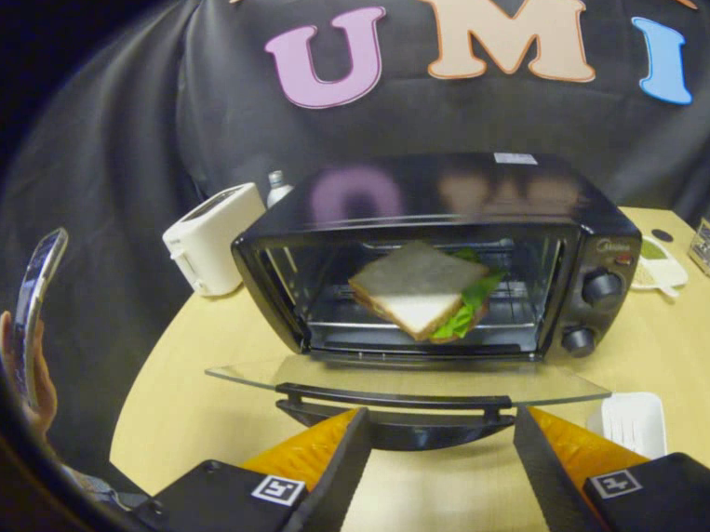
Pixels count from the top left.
the white pop-up toaster near <209, 238> depth value ... 0.494 m.
real distance the small white ridged tray near <633, 418> to the white pop-up toaster near <209, 238> ... 0.640 m.
the spot at <255, 109>/the spot at <542, 335> farther from lens ... The spot at <255, 109>.
distance to the spot at <437, 453> minus distance to the spot at <621, 258> ... 0.060 m.
